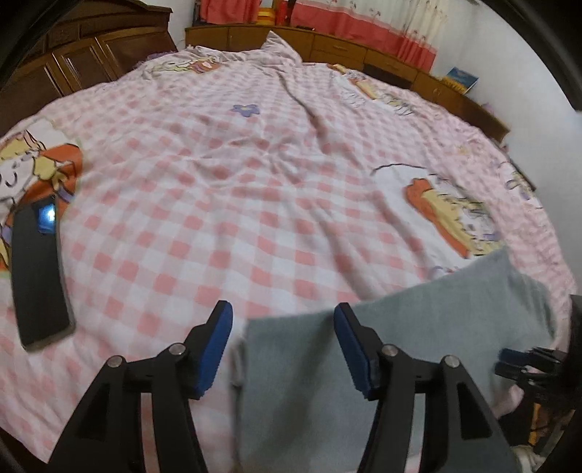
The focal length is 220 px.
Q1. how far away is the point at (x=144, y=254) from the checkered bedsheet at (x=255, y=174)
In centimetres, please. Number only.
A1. 16.9

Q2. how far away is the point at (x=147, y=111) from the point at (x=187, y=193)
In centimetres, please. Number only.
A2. 24.3

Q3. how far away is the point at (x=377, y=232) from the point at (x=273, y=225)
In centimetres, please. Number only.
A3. 11.6

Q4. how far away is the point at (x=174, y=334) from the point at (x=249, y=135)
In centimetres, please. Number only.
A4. 29.4

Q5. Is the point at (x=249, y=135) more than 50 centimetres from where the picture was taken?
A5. No.

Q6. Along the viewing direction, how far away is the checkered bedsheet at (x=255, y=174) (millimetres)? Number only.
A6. 273

